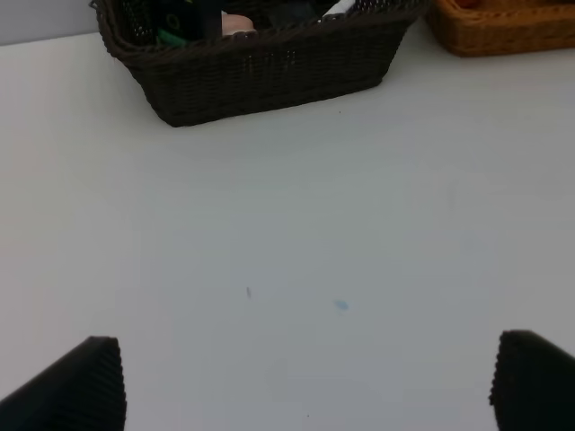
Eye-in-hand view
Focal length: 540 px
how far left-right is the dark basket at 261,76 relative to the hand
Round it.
3 cm left.
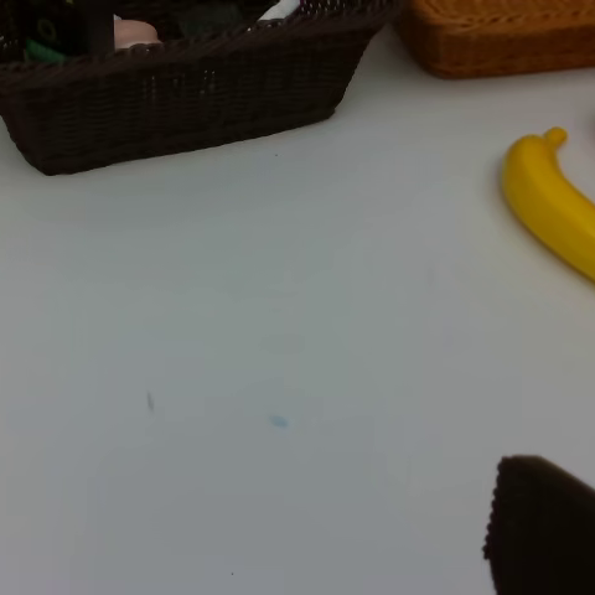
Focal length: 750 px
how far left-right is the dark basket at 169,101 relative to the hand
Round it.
3 cm left.
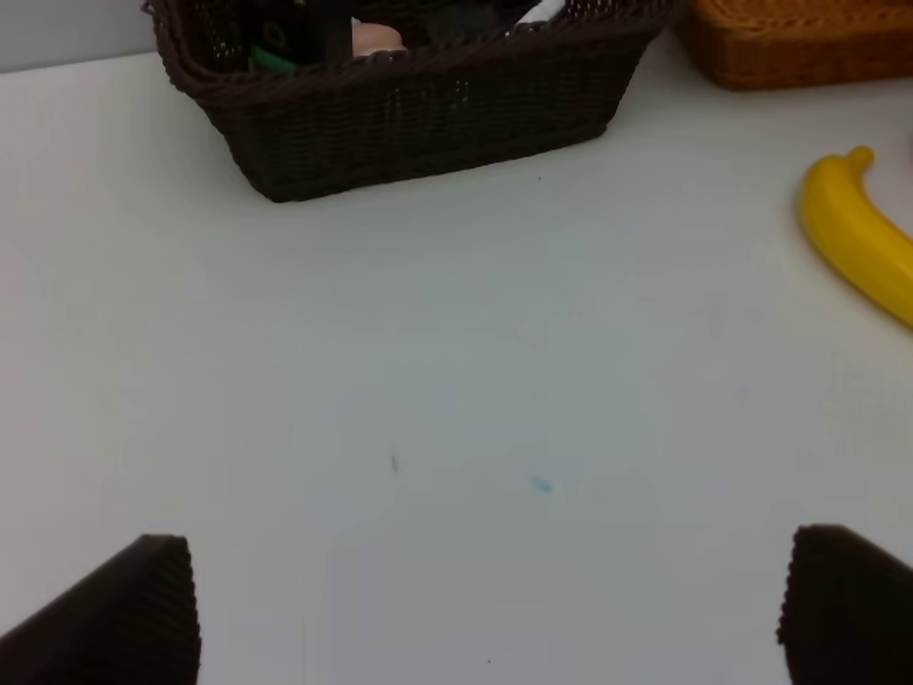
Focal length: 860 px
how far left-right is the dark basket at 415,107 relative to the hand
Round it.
3 cm left.
